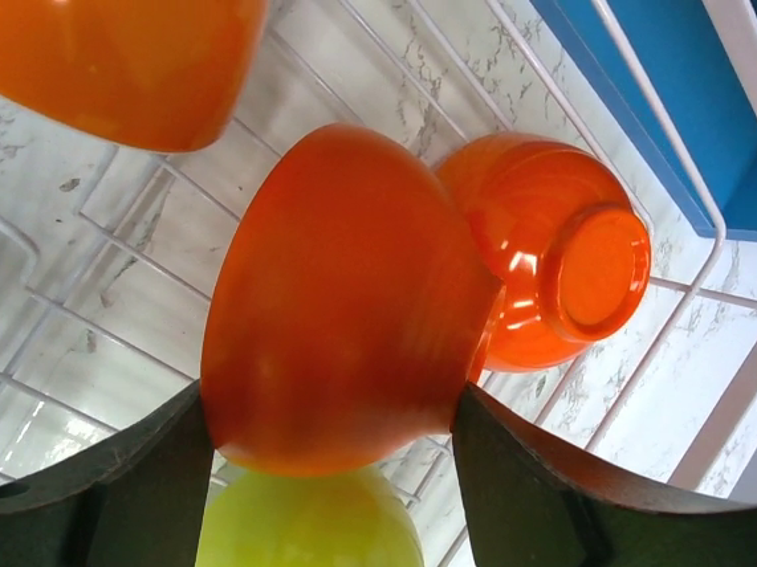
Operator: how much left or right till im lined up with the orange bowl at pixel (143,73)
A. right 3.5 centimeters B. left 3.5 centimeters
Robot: B. left 3.5 centimeters
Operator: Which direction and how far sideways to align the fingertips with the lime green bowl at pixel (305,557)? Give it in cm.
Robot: Left 1.0 centimeters
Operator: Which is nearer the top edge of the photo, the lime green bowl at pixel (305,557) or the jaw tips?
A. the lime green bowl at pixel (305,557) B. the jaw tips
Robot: B. the jaw tips
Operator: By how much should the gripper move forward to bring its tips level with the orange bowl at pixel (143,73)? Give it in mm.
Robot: 18 millimeters
